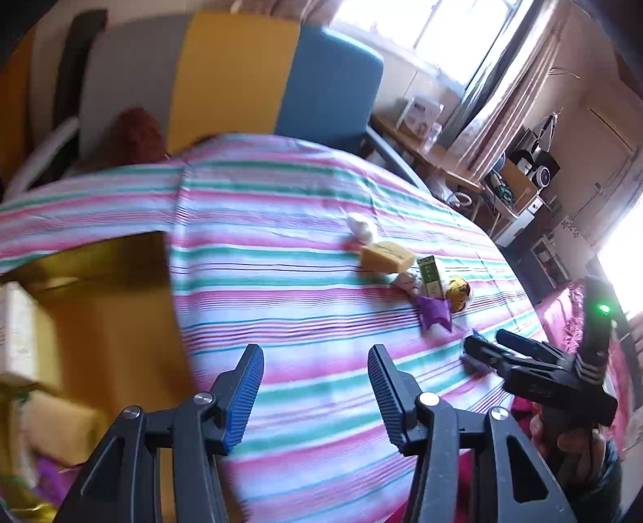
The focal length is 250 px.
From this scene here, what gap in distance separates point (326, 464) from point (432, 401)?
0.178 metres

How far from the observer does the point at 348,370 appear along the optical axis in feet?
0.824

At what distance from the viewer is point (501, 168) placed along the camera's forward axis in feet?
4.942

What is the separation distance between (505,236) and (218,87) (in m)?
2.220

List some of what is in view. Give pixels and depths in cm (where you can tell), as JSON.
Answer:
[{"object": "cluttered side table", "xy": [440, 158], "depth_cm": 104.9}, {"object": "gold tray", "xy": [114, 250], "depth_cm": 19.6}, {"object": "white box", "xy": [12, 324]}, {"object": "yellow sponge", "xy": [58, 423]}, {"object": "striped tablecloth", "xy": [279, 283], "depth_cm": 29.1}, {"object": "purple packet", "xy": [53, 477]}]

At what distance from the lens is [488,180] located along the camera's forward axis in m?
1.436

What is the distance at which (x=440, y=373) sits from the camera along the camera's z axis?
11.50 inches

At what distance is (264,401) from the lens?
0.199 m

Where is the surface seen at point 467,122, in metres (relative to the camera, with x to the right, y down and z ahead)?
(0.914, -0.894, 1.223)

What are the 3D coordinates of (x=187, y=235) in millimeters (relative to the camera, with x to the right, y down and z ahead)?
(-168, -35, 287)

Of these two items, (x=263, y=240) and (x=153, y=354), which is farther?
(x=263, y=240)

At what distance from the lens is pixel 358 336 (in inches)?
11.26

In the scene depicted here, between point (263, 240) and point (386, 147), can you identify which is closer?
point (263, 240)

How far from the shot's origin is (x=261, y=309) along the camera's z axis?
26.0 centimetres

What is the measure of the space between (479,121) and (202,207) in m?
1.565

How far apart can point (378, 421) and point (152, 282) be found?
0.284 m

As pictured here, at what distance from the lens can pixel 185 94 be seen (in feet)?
1.918

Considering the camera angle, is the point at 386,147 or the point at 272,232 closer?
the point at 272,232
